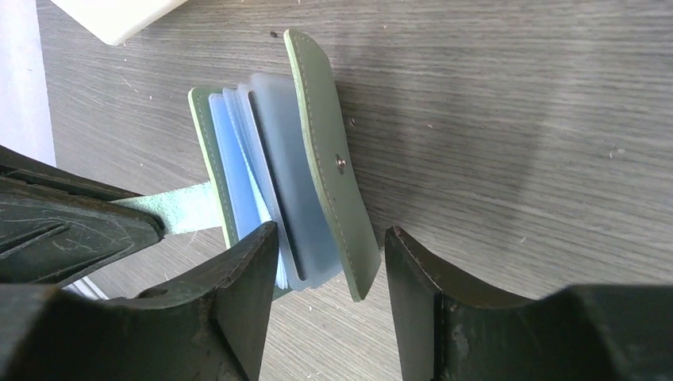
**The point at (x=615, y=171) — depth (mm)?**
about 127 mm

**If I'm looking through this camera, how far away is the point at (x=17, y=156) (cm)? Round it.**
about 15 cm

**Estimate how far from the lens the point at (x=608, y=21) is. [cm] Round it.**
about 12 cm

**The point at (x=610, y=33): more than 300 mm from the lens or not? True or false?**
false

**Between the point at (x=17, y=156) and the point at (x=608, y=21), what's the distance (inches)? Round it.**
about 10 in

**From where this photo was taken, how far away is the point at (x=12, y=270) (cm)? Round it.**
about 14 cm

